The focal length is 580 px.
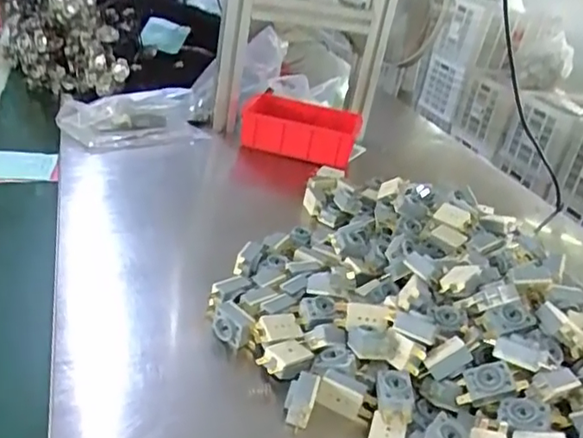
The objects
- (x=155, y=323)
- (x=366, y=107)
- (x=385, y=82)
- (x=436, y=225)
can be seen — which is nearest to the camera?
(x=155, y=323)

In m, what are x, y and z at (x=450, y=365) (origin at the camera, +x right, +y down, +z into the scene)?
(0.134, 0.124, 0.491)

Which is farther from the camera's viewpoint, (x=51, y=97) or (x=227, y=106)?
(x=51, y=97)

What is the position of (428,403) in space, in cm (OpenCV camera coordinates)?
(11.6, 15.6, 49.4)

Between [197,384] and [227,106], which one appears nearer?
[197,384]

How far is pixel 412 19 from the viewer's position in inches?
86.63

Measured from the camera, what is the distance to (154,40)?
50.93 inches

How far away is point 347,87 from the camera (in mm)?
1107

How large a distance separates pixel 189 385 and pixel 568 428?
0.303 m

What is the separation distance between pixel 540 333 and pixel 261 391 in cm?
25.2

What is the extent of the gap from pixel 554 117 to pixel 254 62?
204.1 cm

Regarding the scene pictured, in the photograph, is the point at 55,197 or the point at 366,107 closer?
the point at 55,197

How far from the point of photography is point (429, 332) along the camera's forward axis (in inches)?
20.33

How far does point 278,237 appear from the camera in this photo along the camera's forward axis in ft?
2.246

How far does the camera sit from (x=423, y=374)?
1.631 feet

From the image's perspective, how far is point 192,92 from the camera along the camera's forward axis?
41.41 inches

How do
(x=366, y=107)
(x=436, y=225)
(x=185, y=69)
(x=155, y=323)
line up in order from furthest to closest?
(x=185, y=69), (x=366, y=107), (x=436, y=225), (x=155, y=323)

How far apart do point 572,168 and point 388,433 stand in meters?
2.509

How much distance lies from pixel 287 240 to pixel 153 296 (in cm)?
18.9

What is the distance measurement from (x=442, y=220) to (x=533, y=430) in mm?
321

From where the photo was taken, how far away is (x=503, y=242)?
67.4 cm

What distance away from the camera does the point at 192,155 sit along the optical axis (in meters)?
1.018

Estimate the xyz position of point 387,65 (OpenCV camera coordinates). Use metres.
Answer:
(0.377, -0.601, 2.280)
